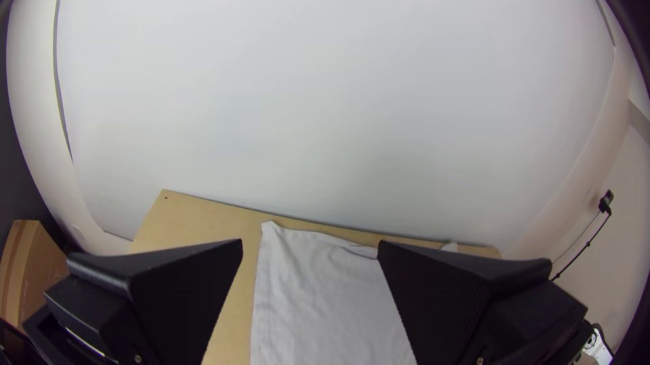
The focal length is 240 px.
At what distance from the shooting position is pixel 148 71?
338mm

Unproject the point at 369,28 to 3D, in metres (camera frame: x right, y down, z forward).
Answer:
(0.098, -0.262, 0.319)

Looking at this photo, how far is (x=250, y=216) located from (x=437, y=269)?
524mm

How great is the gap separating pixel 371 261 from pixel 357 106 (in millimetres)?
367

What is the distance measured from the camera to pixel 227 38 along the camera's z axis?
322 millimetres

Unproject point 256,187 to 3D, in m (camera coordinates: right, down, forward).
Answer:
(-0.126, 0.006, 0.540)

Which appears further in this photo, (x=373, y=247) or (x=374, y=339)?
(x=373, y=247)

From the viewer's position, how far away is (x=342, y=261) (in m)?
0.525

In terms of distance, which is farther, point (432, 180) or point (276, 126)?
point (432, 180)

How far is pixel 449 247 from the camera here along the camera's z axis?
25.94 inches

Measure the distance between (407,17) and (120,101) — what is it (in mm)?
602

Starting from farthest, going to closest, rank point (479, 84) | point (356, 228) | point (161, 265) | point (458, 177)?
point (356, 228)
point (458, 177)
point (479, 84)
point (161, 265)

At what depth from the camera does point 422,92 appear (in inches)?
15.49

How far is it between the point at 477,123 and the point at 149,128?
0.745 m

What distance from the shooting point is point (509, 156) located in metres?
0.486

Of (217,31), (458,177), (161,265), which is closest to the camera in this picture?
(161,265)

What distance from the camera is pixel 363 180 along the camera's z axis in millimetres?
537

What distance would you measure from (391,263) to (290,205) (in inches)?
19.52

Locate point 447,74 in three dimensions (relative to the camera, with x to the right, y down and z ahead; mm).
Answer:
(267, -216, 363)

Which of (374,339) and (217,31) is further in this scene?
(374,339)

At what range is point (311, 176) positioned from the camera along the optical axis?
524 mm

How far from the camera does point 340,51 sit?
347 mm

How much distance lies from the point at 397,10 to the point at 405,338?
63.9cm
